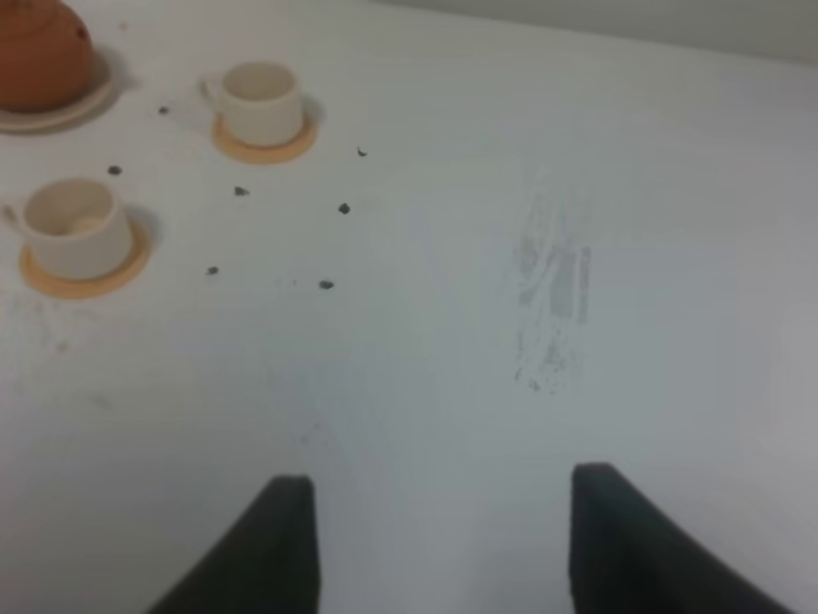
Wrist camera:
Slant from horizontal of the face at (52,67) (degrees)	79
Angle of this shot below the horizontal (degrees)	49
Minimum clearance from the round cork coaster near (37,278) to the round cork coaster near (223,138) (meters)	0.089
